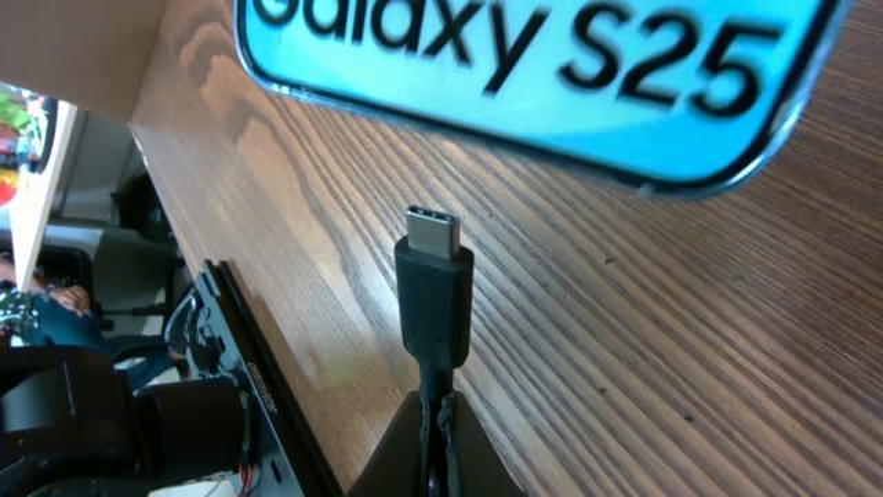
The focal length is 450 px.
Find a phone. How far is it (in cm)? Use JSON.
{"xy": [649, 90], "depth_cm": 4.4}
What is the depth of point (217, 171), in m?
0.432
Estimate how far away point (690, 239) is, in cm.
16.5
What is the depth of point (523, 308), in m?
0.207
